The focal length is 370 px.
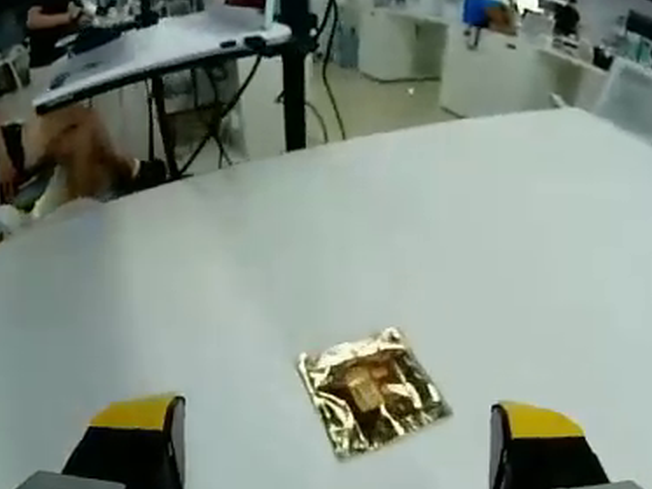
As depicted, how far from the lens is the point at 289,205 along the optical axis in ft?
1.046

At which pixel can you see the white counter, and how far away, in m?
(586, 252), 0.272 m

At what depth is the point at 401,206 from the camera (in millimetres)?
320

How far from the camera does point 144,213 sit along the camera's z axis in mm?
308

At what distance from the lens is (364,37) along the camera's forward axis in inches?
120.21

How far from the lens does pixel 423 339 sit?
21.0 centimetres

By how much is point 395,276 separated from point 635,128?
1586 mm

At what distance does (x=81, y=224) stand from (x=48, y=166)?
3.836 ft

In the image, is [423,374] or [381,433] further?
[423,374]

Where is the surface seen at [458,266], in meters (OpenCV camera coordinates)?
(0.098, 0.017, 0.260)

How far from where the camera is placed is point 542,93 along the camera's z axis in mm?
1915

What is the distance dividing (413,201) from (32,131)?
1377mm

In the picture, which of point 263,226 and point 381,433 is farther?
point 263,226

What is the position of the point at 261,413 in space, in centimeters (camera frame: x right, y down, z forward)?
(-3.3, 8.6, 17.3)

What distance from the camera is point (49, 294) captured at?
0.225 meters

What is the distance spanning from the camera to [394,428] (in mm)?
166

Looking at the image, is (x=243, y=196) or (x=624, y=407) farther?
(x=243, y=196)

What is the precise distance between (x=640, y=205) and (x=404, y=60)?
3235mm

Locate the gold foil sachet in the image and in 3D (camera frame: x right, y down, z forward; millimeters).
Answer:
(371, 393), at (24, 78, 182)
